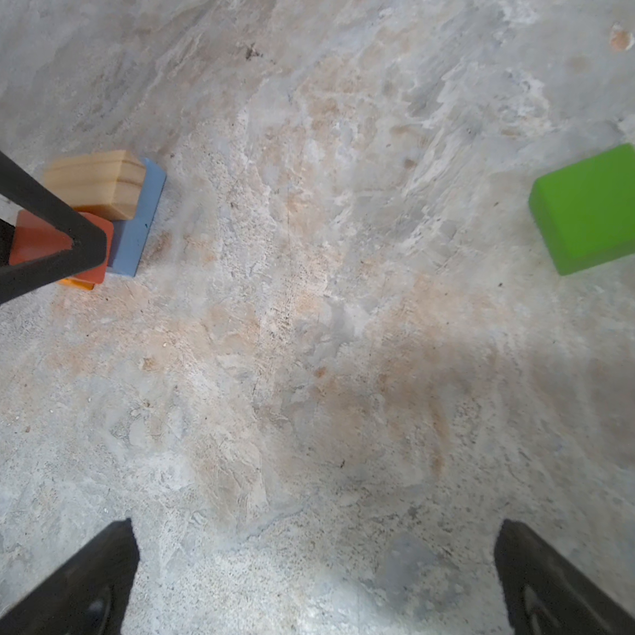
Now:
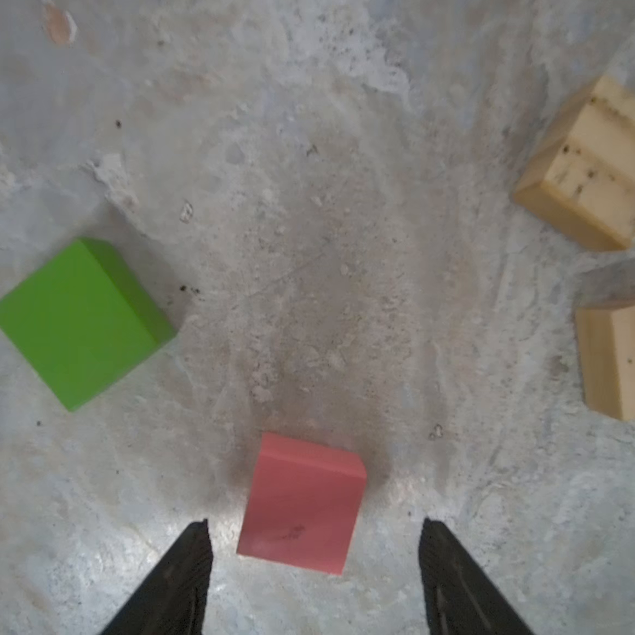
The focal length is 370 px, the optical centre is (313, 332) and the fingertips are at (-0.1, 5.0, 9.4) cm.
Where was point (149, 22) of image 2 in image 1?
out of view
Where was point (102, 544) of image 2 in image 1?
[516, 397]
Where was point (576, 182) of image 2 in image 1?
out of view
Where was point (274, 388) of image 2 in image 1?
out of view
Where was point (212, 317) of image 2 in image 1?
out of view
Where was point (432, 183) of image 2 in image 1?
out of view
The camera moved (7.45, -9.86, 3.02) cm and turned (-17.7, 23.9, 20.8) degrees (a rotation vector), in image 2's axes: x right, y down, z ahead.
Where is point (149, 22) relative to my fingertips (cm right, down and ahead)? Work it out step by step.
Same point in image 1: out of view, so can't triangulate
Depth: about 9.7 cm
Right of the camera: about -4.3 cm
Down from the camera: about -7.7 cm
From the fingertips = (right, down, depth) - fingertips = (-4.3, -7.7, 9.7) - (-0.1, 5.0, 9.4) = (-4.2, -12.7, 0.3) cm
Is that point where the fingertips would close? no
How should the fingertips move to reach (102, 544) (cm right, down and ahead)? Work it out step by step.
Same point in image 1: (516, 397)
Lens distortion: small
Without the rotation = (516, 397) rotated by (17.7, -23.9, -20.8) degrees = (337, 239)
Shift in y = 239 - 544 = -305 px
Pixels from centre = 239 - 332 = -93 px
Depth = (focal length * move down - pixels from centre * move ahead) / shift = (370 * (-9.86) - (-93) * 3.02) / (-305) = (-3648.2 - (-280.86)) / (-305) = -3367.34 / (-305) = 11.0 cm
Right of the camera: about -6.2 cm
Down from the camera: about 5.9 cm
From the fingertips = (right, down, depth) - fingertips = (-6.2, 5.9, 11.0) - (-0.1, 5.0, 9.4) = (-6.1, 0.9, 1.6) cm
Is that point where the fingertips would close? no
